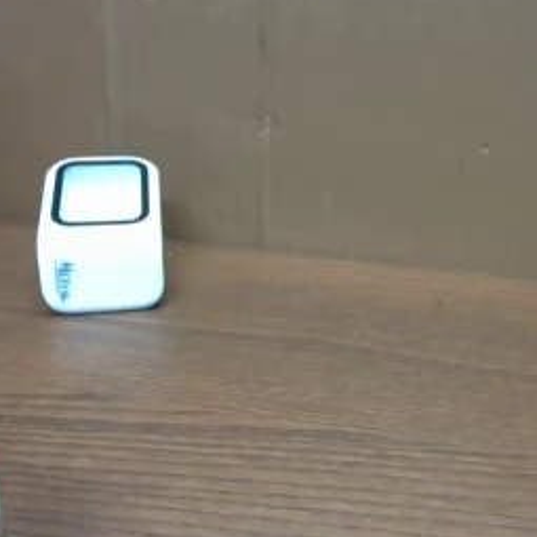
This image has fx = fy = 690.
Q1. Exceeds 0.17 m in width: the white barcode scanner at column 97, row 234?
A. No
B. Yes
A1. A

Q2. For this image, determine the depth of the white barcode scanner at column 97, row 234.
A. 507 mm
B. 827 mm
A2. A

